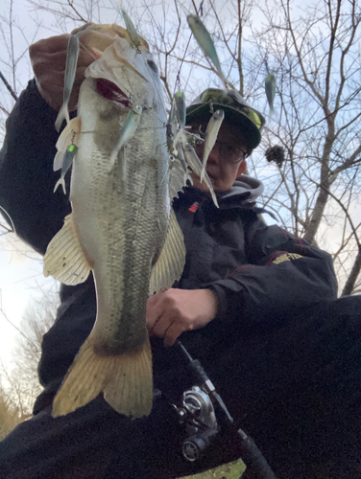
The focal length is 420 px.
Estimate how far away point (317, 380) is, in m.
0.678
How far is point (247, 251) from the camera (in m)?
0.918
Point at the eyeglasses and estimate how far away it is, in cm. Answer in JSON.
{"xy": [220, 146], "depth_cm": 99.5}
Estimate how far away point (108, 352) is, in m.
0.545
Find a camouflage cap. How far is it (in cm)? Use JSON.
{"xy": [230, 112], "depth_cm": 99.3}
